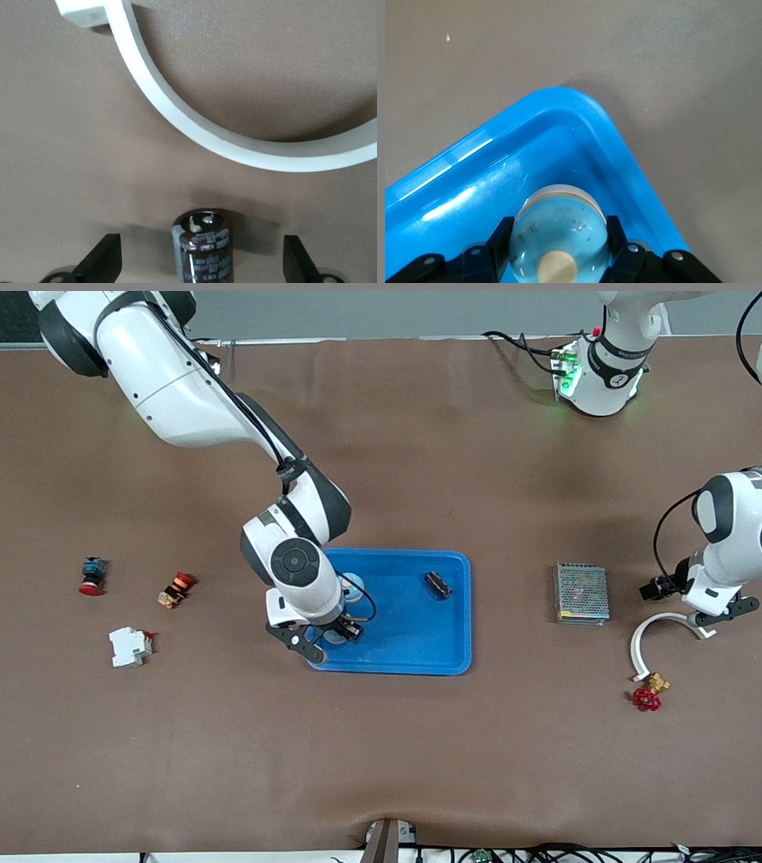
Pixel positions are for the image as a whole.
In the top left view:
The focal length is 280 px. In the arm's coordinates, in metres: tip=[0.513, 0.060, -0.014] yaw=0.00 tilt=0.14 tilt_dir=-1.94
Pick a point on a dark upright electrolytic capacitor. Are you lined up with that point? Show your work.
Dark upright electrolytic capacitor: at (203, 256)
Going straight down, the gripper lands at: (202, 250)
Offset right in the image ≈ 0.004 m
Offset up in the image ≈ 0.018 m (measured parallel to the ground, though from here the point appears below the landing spot)
Image right, in the arm's axes = (cos(yaw), sin(yaw)) = (cos(0.00), sin(0.00)) = (1.000, 0.000)
Image up, in the arm's axes = (-sin(yaw), cos(yaw)) = (0.000, 1.000)
Move = offset right · image right + offset up · image up = 0.004 · (1.000, 0.000) + 0.018 · (0.000, 1.000) = (0.004, 0.018) m
New position = tip + move = (0.513, 0.060) + (0.004, 0.018) = (0.517, 0.078) m
Distance to move = √(0.004² + 0.018²) = 0.018 m
Lined up (within 0.02 m)? 0.018 < 0.02, so yes
